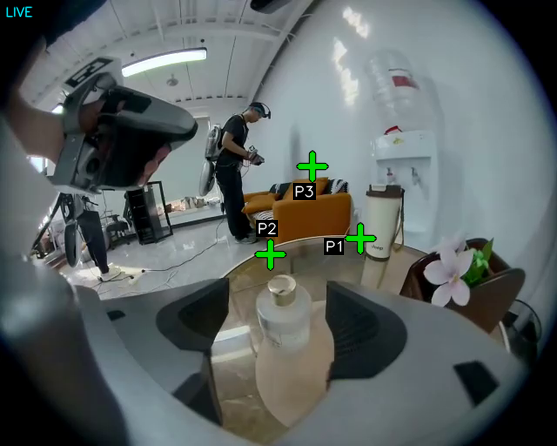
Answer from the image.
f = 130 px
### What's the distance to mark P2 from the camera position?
Mark P2 sits about 0.406 m away.

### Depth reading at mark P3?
1.380 m or so.

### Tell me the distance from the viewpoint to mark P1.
Somewhere near 0.425 m.

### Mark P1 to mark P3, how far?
Roughly 1.157 m in a straight line.

